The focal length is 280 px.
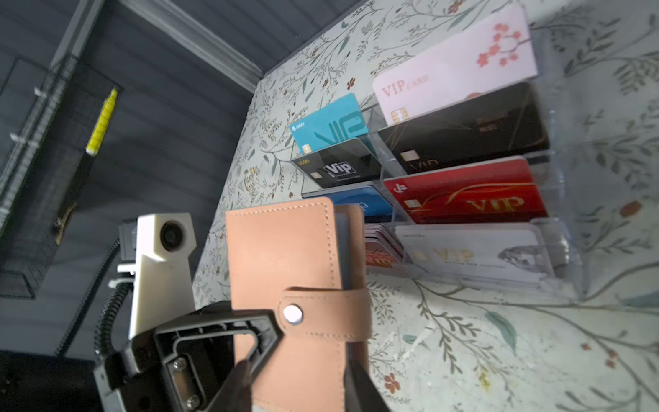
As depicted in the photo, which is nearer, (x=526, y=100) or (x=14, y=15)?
(x=526, y=100)

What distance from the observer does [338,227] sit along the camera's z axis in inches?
5.46

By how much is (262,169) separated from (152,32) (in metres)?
0.428

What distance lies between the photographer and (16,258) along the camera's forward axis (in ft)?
1.544

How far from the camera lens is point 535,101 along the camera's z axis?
14.8 centimetres

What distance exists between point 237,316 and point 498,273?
0.169m

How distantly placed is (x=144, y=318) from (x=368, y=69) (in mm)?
383

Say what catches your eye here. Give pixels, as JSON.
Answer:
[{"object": "clear rack", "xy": [560, 249]}]

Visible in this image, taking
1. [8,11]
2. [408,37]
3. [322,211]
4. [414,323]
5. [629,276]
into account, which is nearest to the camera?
[322,211]

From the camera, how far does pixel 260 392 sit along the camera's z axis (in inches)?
5.86

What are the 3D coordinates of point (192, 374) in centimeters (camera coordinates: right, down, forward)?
(-8.2, 9.4, 15.7)

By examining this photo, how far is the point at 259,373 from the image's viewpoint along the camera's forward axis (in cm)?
14.8

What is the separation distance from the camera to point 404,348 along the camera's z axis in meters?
0.241

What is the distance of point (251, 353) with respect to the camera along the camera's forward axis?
0.478 feet

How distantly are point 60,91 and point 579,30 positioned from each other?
77.1cm

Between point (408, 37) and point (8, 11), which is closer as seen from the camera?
point (408, 37)

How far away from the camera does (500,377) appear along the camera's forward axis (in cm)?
19.1

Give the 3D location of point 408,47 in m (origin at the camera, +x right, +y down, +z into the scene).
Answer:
(0.094, -0.180, 0.362)
